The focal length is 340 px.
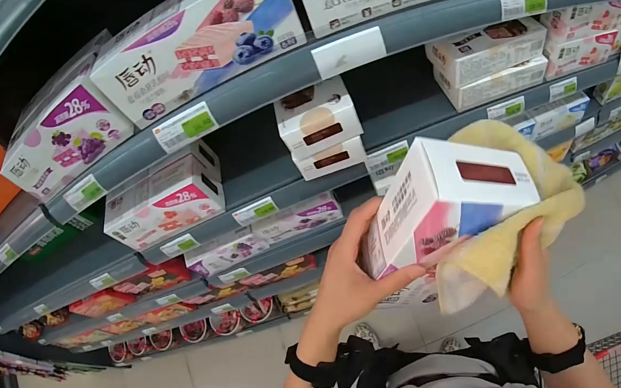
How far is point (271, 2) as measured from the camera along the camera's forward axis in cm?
29.1

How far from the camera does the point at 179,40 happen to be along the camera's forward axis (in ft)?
0.959

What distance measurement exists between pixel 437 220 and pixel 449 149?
2.16 inches

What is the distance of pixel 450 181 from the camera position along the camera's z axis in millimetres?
220

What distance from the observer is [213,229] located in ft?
1.993

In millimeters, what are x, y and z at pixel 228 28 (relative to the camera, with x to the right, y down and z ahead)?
(-89, -163, 302)

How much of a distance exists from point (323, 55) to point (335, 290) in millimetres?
249

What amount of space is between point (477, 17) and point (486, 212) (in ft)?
0.893

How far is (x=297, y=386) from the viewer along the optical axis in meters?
0.327

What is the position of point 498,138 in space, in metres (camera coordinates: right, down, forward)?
(0.174, -0.053, 0.275)

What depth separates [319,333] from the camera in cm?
31.9

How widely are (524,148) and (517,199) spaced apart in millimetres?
66

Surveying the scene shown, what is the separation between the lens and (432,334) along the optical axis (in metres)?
1.124

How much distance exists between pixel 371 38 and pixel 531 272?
29.1cm

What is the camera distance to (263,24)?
0.310 metres

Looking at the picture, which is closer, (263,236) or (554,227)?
(554,227)

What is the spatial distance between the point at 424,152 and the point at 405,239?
0.233 feet

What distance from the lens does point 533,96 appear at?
1.652ft

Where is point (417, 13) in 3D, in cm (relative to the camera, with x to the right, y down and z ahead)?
(11.5, -20.9, 33.1)
